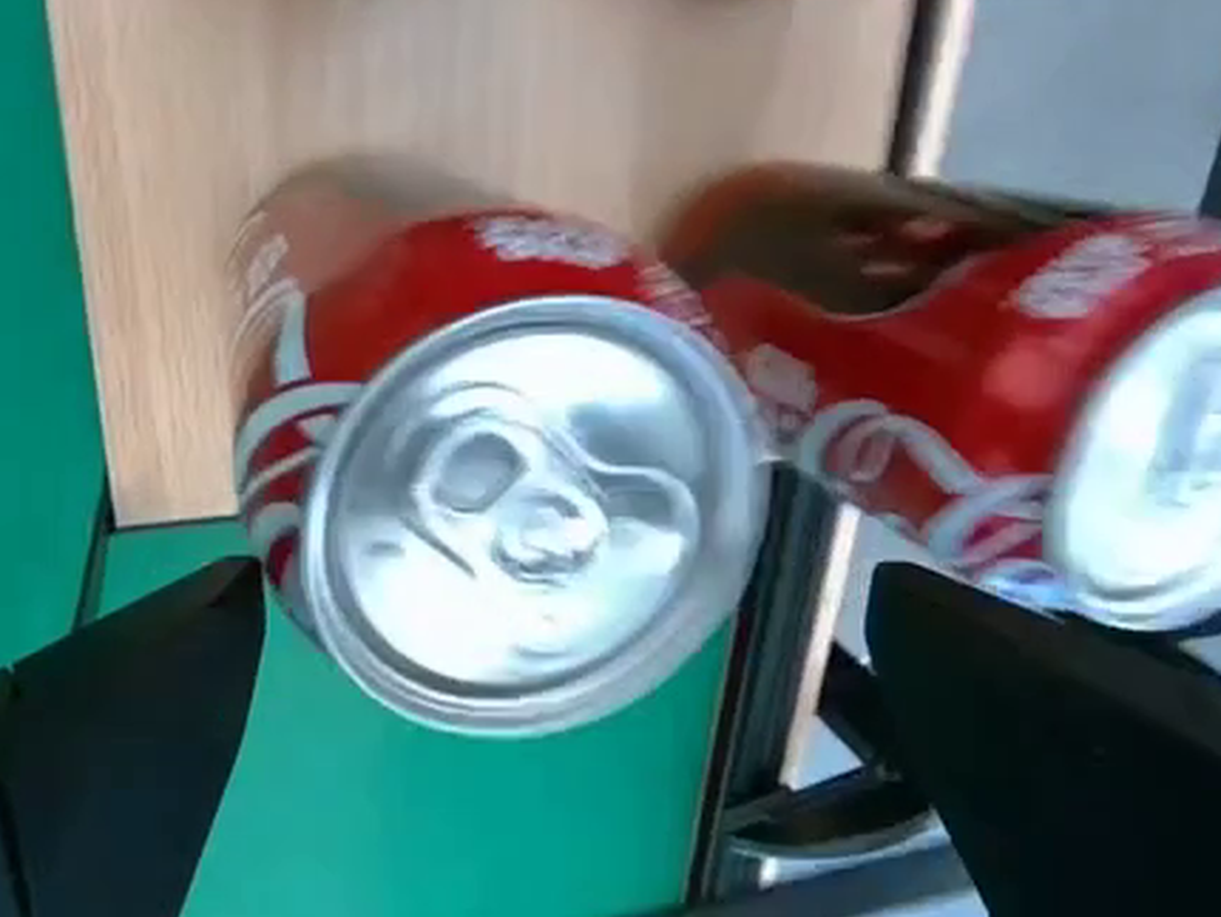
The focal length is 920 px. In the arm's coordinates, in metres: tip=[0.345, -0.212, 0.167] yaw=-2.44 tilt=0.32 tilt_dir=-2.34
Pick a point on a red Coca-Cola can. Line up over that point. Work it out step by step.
Red Coca-Cola can: pixel (532, 506)
Where the gripper would land: (570, 594)
Gap right in the image ≈ -0.005 m
Gap up in the image ≈ 0.012 m
Image right, in the arm's axes = (cos(yaw), sin(yaw)) = (cos(-2.44), sin(-2.44)) = (-0.764, -0.645)
Image up, in the arm's axes = (-sin(yaw), cos(yaw)) = (0.645, -0.764)
Move = gap right · image right + gap up · image up = -0.005 · (-0.764, -0.645) + 0.012 · (0.645, -0.764) = (0.012, -0.006) m
New position = tip + move = (0.345, -0.212) + (0.012, -0.006) = (0.357, -0.218) m
Distance to move = √(0.012² + (-0.006)²) = 0.013 m
Lined up before the move (within 0.02 m)? 0.013 < 0.02, so yes
